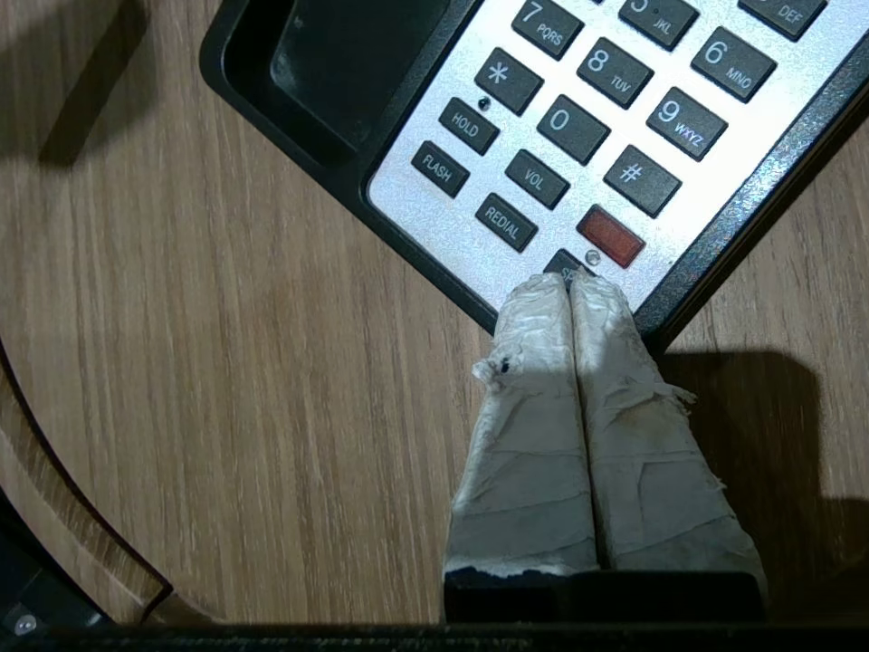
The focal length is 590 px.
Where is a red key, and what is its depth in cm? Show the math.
Position in the image: (600, 227)
Edges: (584, 215), (635, 256)
Apparent size = √((635 − 584)² + (256 − 215)²) = 65 px
Real size ≈ 1.4 cm
Depth = focal length × real size ÷ apparent size = 590 × 1.4 ÷ 65 = 12.7 cm
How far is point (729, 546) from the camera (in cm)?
7.0
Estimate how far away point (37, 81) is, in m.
0.211
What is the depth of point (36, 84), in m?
0.211
